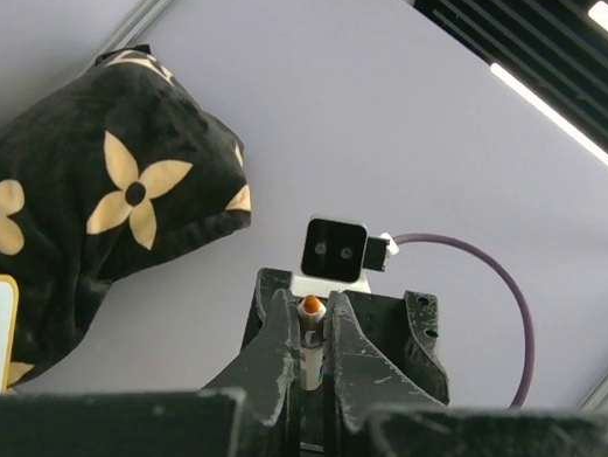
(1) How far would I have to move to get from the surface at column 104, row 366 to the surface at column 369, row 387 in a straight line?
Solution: Approx. 34.3 inches
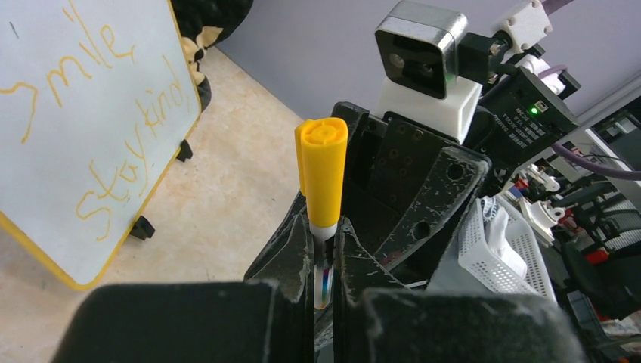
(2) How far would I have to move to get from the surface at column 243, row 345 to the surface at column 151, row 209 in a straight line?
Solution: Approx. 18.4 inches
